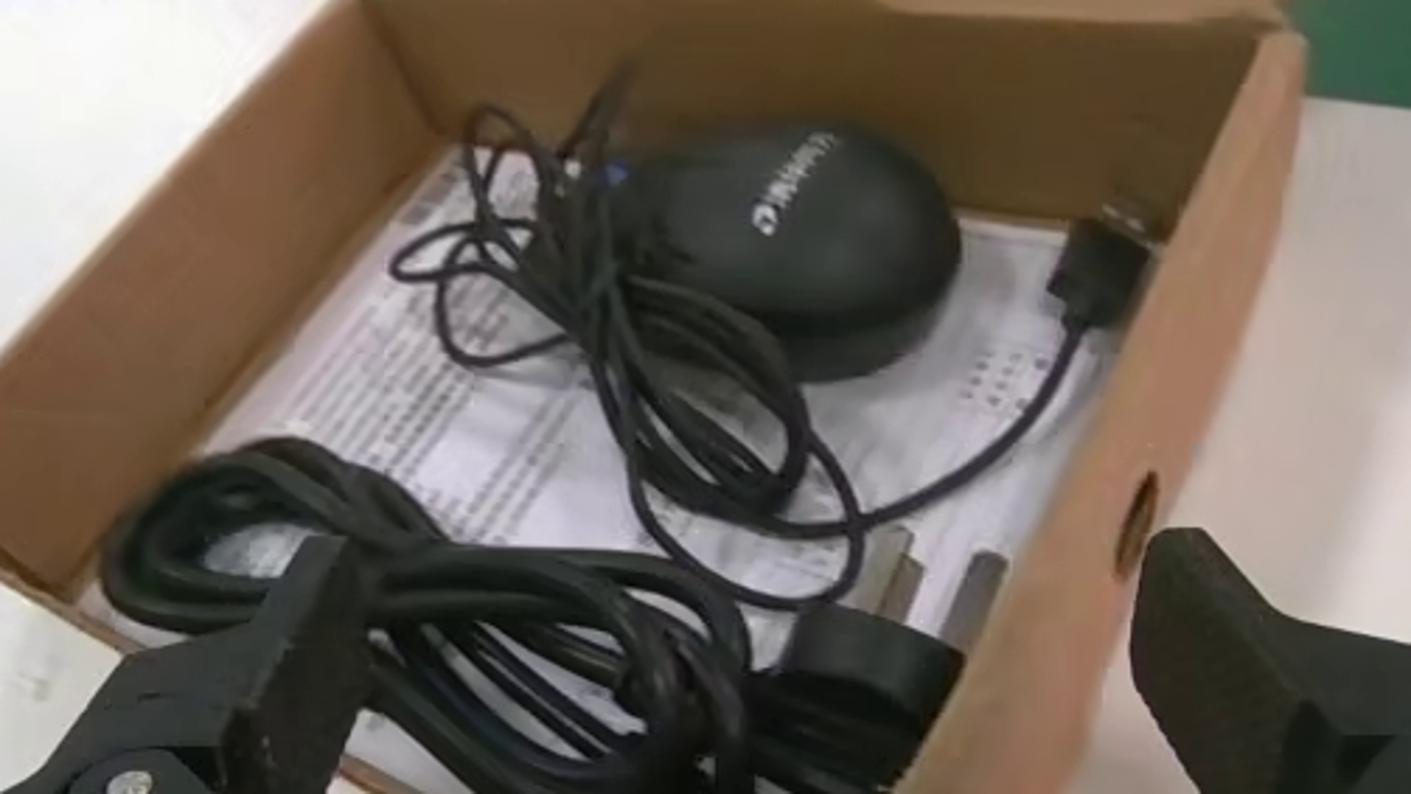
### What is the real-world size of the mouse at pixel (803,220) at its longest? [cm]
6.6

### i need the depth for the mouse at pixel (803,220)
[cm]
23.9

